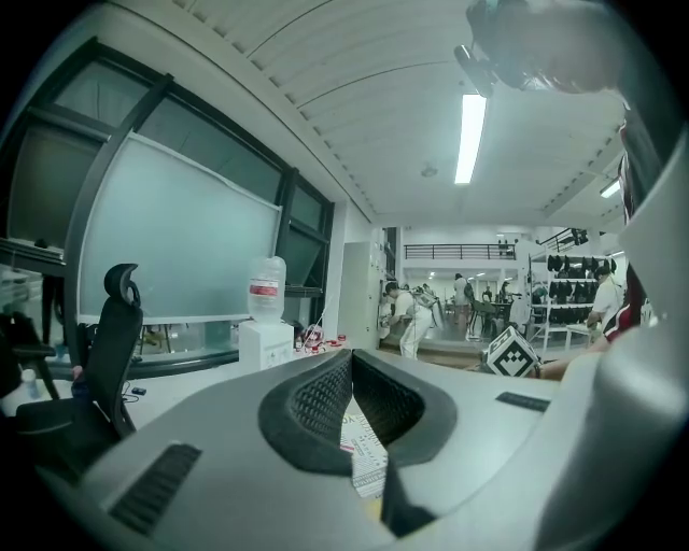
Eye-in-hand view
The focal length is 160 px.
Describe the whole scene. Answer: A wide-angle view from a gripper, with its dark textured jaws in the foreground, looks into a bright white room with a long ceiling light. On the left are dark-framed windows, a black office chair and a water dispenser with a large bottle on top. In the background, several people stand near shelves holding rows of dark items.
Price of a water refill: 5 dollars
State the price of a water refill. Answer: 5 dollars
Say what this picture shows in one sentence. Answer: It shows a fisheye view past a gripper's jaws into a white indoor workspace with an office chair, a water dispenser, shelves and a few people.
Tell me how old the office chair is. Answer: I can't tell from the photo.
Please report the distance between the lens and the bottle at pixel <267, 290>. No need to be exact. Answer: 3 ft.
